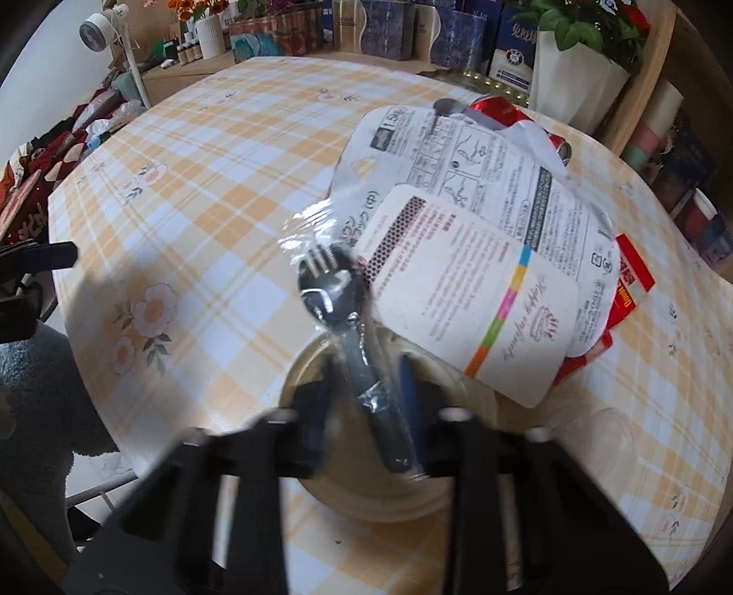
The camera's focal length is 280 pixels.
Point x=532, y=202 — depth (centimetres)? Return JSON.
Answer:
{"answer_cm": 12.5}
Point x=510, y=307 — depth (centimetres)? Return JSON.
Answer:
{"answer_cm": 10.9}
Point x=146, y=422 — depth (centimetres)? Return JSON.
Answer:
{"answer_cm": 11.0}
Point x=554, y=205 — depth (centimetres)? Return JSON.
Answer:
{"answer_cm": 12.2}
